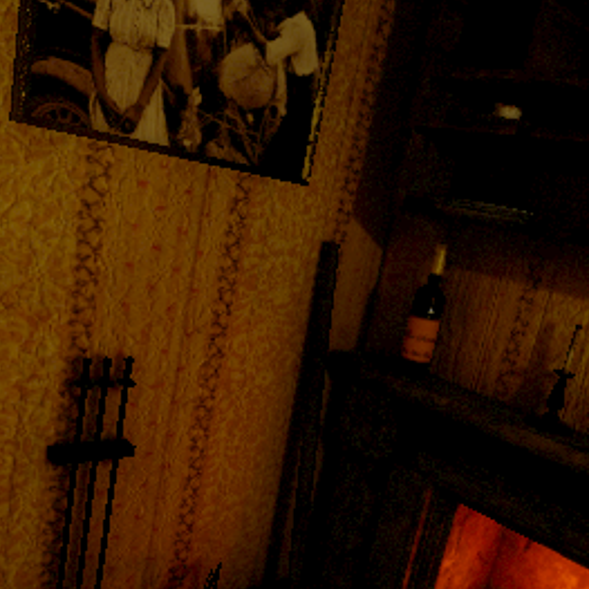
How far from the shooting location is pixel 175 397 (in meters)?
2.28

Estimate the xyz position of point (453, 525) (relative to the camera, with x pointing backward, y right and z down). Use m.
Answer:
(-2.57, 0.59, 0.87)

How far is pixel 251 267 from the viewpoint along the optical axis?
238 centimetres

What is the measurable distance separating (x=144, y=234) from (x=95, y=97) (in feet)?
1.24

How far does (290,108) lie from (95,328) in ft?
3.00

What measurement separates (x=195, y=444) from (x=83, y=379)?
549mm

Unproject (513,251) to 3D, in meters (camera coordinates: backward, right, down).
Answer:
(-2.42, 0.73, -0.12)

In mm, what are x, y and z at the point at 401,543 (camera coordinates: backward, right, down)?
(-2582, 404, 943)

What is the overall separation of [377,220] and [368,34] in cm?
63

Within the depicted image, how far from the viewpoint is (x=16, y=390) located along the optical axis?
1919mm

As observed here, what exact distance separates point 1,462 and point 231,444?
819 millimetres

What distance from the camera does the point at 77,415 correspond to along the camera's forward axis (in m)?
2.06

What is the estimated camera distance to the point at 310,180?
8.10 ft

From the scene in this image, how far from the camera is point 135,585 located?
92.0 inches

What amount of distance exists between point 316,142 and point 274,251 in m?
0.38

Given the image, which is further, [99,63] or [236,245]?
[236,245]

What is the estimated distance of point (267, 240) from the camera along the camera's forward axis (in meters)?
2.40

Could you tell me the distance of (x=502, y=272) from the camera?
8.01 ft

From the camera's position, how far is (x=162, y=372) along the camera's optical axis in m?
2.23
